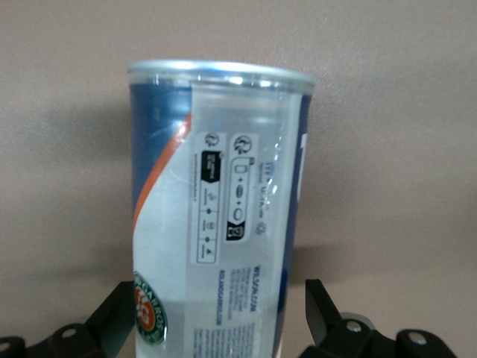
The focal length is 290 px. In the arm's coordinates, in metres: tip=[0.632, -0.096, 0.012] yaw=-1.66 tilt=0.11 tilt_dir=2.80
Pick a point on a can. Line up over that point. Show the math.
Can: at (216, 186)
Spot straight below the gripper: (222, 274)
Error right in the picture ~ 0.005 m (as if seen from straight overhead; perspective puts the point's pixel left of the landing spot)
Error up in the picture ~ 0.072 m
Picture right, in the arm's axes = (cos(yaw), sin(yaw)) = (cos(-1.66), sin(-1.66)) = (-0.089, -0.996)
Picture up, in the arm's axes = (-sin(yaw), cos(yaw)) = (0.996, -0.089)
Move = error right * picture right + error up * picture up = 0.005 * (-0.089, -0.996) + 0.072 * (0.996, -0.089) = (0.071, -0.011) m
Goal = tip + move = (0.632, -0.096) + (0.071, -0.011) = (0.703, -0.107) m
Length of the move = sqrt(0.071**2 + (-0.011)**2) = 0.072 m
Lined up already (within 0.02 m)? 0.072 >= 0.02, so no
